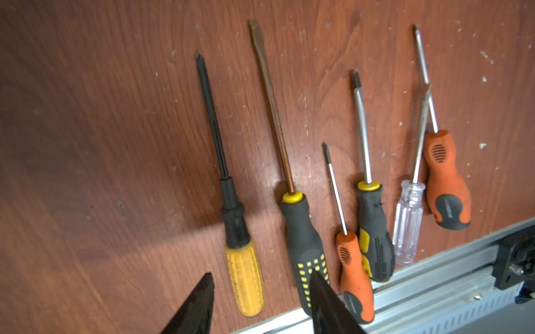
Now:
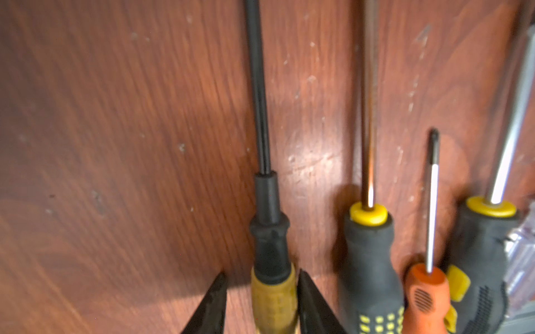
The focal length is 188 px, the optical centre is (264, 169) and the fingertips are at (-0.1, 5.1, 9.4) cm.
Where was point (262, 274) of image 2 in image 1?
[230, 242]
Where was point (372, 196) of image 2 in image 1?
[292, 185]
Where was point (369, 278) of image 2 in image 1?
[297, 236]
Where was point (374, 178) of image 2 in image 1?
[291, 175]
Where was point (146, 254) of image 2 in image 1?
[152, 243]
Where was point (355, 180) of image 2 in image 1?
[284, 178]
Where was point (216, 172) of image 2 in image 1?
[196, 181]
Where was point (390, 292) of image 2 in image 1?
[312, 244]
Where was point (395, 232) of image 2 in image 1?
[309, 205]
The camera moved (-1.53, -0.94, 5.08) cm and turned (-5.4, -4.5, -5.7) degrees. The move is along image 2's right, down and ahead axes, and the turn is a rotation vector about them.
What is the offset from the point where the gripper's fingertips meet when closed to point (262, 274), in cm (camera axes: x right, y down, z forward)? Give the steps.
Match in image 1: (230, 242)
Lens distortion: small
With the camera's turn undone = (230, 242) rotated by (5.4, 4.5, 5.7) degrees = (240, 219)
Shift in y = 219 - 274 = -55 px
Pixels from centre = 219 - 169 = 50 px
Depth = (focal length * move down - pixels from centre * move ahead) / shift = (188 * (-0.94) - 50 * 5.08) / (-55) = (-176.72 - 254) / (-55) = -430.72 / (-55) = 7.8 cm
Right of the camera ~ -0.1 cm
Down from the camera ~ 4.1 cm
From the fingertips = (right, down, depth) - fingertips = (-0.1, 4.1, 7.8) - (-0.1, 5.1, 9.4) = (0.0, -1.0, -1.6) cm
Is that point where the fingertips would close? maybe
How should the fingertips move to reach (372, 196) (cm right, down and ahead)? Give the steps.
Match in image 1: (292, 185)
Lens distortion: small
With the camera's turn undone = (292, 185) rotated by (5.4, 4.5, 5.7) degrees = (306, 171)
Shift in x = 306 - 372 = -66 px
Pixels from centre = 306 - 264 = 42 px
Depth = (focal length * move right - pixels from centre * move ahead) / shift = (188 * (-1.53) - 42 * 5.08) / (-66) = (-287.64 - 213.36) / (-66) = -501 / (-66) = 7.6 cm
Right of the camera = (x - centre x) * depth / focal length = (372 - 264) * 7.6 / 188 = 4.4 cm
Down from the camera = (y - centre y) * depth / focal length = (196 - 169) * 7.6 / 188 = 1.1 cm
From the fingertips = (right, down, depth) - fingertips = (4.4, 1.1, 7.6) - (-0.1, 5.1, 9.4) = (4.5, -4.0, -1.8) cm
Is that point where the fingertips would close? no
